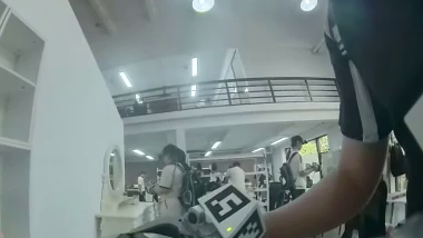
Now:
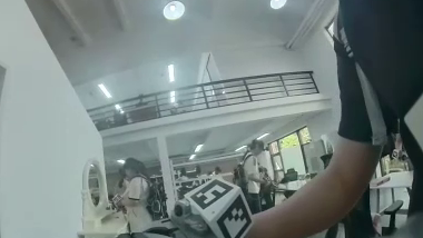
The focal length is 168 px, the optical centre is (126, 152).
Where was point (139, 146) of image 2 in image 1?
[158, 137]
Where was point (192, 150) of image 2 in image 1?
[208, 147]
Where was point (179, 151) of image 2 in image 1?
[196, 147]
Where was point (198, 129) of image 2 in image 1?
[218, 125]
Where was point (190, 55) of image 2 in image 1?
[216, 50]
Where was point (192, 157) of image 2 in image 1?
[207, 154]
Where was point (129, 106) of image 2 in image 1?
[152, 96]
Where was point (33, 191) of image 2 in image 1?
[58, 169]
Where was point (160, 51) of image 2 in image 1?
[186, 44]
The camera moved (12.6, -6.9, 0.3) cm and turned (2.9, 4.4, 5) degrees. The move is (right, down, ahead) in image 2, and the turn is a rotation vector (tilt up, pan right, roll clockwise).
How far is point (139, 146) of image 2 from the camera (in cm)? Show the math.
In image 1: (158, 137)
Lens distortion: small
With the camera's turn undone = (158, 137) rotated by (-2.9, -4.4, -5) degrees = (144, 144)
Disparity in x = 144 - 139 = 5 px, too small to triangulate
Depth by eye ≈ 548.3 cm
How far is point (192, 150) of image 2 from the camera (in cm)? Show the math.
In image 1: (208, 147)
Lens distortion: too large to triangulate
Depth by eye ≈ 608.8 cm
